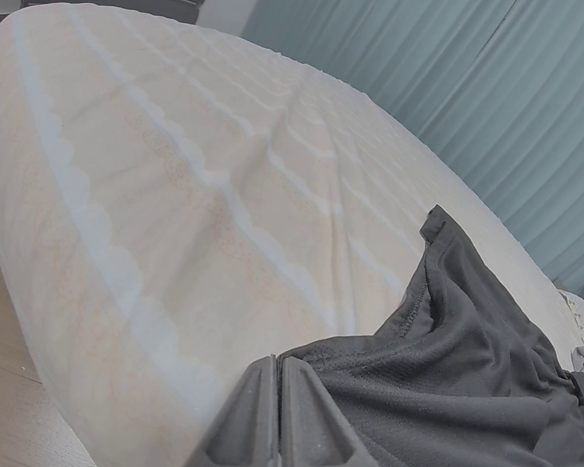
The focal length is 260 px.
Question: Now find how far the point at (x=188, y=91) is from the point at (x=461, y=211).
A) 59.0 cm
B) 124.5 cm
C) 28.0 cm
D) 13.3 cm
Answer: A) 59.0 cm

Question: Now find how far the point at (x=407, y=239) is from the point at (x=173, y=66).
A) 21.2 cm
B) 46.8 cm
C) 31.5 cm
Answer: C) 31.5 cm

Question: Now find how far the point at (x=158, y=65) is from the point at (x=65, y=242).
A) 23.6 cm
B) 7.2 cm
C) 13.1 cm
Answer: A) 23.6 cm

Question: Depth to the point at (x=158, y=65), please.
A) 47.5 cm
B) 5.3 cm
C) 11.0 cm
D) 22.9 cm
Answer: D) 22.9 cm

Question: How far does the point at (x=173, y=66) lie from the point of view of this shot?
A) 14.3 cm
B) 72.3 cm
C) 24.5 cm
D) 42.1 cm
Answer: C) 24.5 cm

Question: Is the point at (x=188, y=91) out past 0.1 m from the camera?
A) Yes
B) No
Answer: A) Yes

